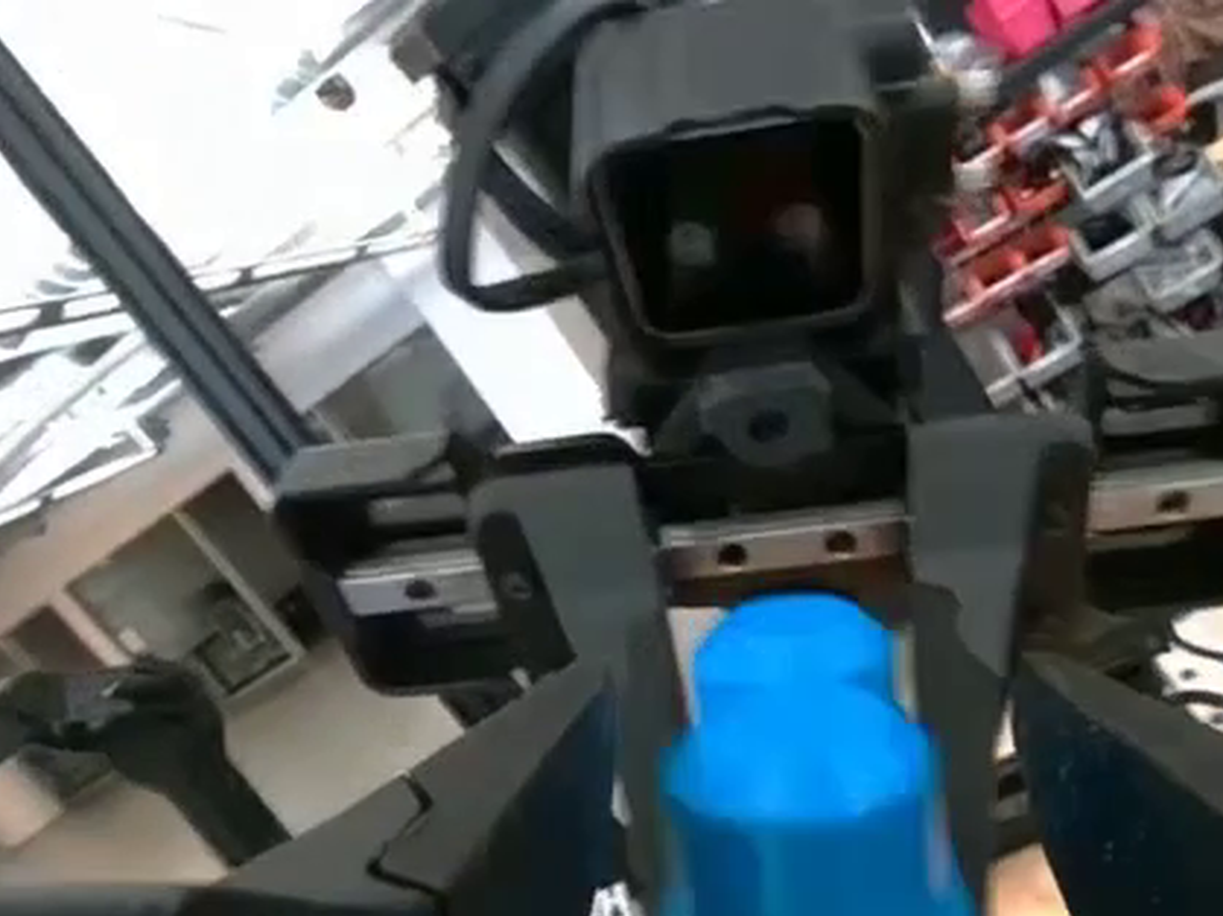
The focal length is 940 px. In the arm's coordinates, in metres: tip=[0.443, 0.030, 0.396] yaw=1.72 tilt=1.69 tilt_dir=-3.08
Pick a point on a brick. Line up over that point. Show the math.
Brick: pixel (798, 771)
Going straight down, the gripper lands at: (814, 690)
Offset right in the picture: about -0.003 m
Offset up in the picture: about -0.021 m
Picture right, in the arm's axes = (cos(yaw), sin(yaw)) = (cos(1.72), sin(1.72)) = (-0.149, 0.989)
Picture up, in the arm's axes = (-sin(yaw), cos(yaw)) = (-0.989, -0.149)
Move = offset right * picture right + offset up * picture up = -0.003 * (-0.149, 0.989) + (-0.021) * (-0.989, -0.149) = (0.021, 0.000) m
Goal = tip + move = (0.443, 0.030) + (0.021, 0.000) = (0.464, 0.030) m
Distance to move = sqrt(0.021^2 + 0.000^2) = 0.021 m
Already lined up (within 0.02 m)? 0.021 >= 0.02, so no
